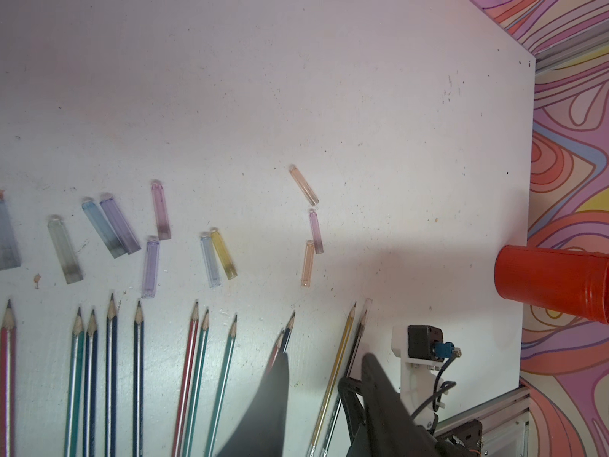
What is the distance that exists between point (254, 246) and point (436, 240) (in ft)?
0.974

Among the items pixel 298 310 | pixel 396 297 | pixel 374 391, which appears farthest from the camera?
pixel 396 297

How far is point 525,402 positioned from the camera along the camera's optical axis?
1.771ft

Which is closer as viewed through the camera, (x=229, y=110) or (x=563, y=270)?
(x=229, y=110)

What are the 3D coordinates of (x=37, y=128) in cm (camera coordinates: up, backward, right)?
(7.2, -21.3, -20.4)

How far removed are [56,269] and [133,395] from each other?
0.393 feet

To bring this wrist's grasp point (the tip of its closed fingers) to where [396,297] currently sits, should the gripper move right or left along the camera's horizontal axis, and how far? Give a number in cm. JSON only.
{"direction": "right", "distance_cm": 12.9}

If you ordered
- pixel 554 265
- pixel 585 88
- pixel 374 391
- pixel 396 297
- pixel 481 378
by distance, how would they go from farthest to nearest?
pixel 585 88 > pixel 481 378 > pixel 554 265 > pixel 396 297 > pixel 374 391

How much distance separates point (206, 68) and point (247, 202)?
5.10 inches

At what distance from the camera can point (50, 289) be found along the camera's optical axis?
0.218 meters

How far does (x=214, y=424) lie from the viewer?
271 millimetres

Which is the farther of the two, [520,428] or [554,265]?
[520,428]

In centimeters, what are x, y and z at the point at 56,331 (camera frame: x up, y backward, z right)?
(-7.6, -22.0, -19.5)

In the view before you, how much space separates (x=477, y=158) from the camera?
452 millimetres

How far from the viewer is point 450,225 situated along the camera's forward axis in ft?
1.382

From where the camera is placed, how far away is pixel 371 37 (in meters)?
0.345

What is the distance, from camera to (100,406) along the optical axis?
0.232 meters

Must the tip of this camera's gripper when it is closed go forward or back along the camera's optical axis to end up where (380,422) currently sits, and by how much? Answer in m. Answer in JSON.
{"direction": "back", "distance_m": 0.028}

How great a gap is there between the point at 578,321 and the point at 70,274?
808 millimetres

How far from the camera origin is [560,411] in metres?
0.498

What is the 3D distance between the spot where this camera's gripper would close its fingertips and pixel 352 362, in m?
0.278

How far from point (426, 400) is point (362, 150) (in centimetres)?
28.0

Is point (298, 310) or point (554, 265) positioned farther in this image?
point (554, 265)

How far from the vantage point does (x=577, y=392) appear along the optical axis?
18.73 inches

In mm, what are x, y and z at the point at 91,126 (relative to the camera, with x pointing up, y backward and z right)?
(80, -226, -175)

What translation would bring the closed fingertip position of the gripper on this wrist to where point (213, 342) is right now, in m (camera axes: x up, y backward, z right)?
(-0.059, -0.173, -0.099)

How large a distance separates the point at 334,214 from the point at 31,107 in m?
0.280
